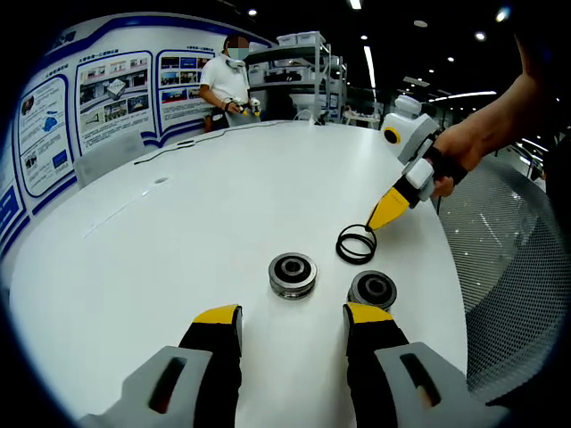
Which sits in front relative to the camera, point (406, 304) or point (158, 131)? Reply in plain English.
Pretty sure it's point (406, 304).
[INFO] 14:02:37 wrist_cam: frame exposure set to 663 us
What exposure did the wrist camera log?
663 us
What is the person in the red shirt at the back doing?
The person standing at the back is wearing a white shirt, not a red one, and is holding a device in front of them.
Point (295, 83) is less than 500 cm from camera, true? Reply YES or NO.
YES
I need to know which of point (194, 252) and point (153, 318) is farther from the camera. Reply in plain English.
The farther one is point (194, 252).
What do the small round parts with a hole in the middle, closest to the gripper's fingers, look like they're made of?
They appear to be made mostly of metal, with dark centers.
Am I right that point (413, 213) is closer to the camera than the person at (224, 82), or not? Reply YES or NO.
YES
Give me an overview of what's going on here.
A gripper reaches over a table toward some small round parts, while a hand-held tool on the right touches thin black rings. Further back, someone stands near a shelving unit, and large information panels line the wall on the left. The room has a dark ceiling with bright lights.
